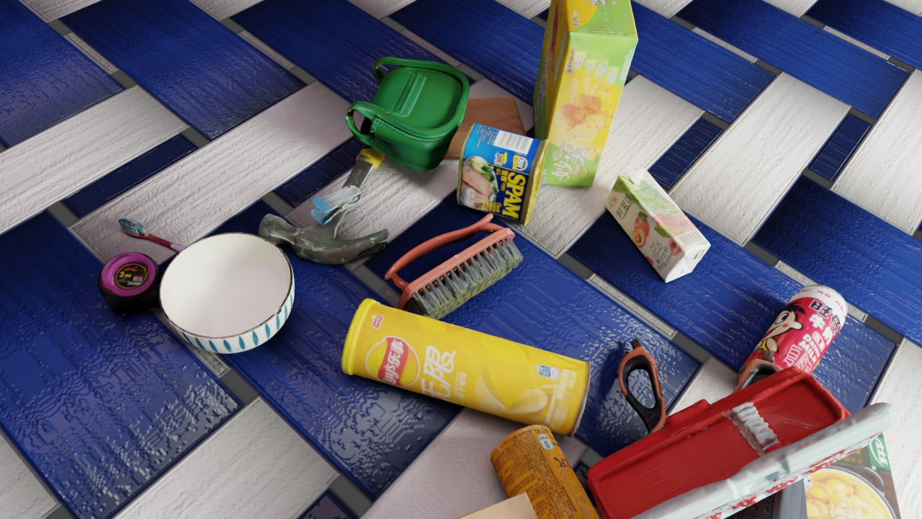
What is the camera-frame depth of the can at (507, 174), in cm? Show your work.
Edges: (508, 131), (487, 212)
True size parallel to the image plane: about 9.1 cm
Size in the image = sqrt((508 - 487)^2 + (212 - 131)^2) = 84 px
Focal length: about 660 px
Distance = focal length * true size / size in the image = 660 * 9.1 / 84 = 71.5 cm
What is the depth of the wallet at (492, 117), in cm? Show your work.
Edges: (444, 157), (524, 128)
True size parallel to the image plane: about 10.4 cm
Size in the image = sqrt((524 - 444)^2 + (157 - 128)^2) = 85 px
Distance = focal length * true size / size in the image = 660 * 10.4 / 85 = 80.8 cm
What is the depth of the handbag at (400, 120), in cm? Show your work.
Edges: (446, 64), (396, 162)
True size parallel to the image plane: about 12.4 cm
Size in the image = sqrt((446 - 396)^2 + (162 - 64)^2) = 110 px
Distance = focal length * true size / size in the image = 660 * 12.4 / 110 = 74.4 cm
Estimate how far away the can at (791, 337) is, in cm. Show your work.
Edges: (815, 284), (738, 389)
True size parallel to the image plane: about 12.9 cm
Size in the image = sqrt((815 - 738)^2 + (389 - 284)^2) = 130 px
Distance = focal length * true size / size in the image = 660 * 12.9 / 130 = 65.5 cm
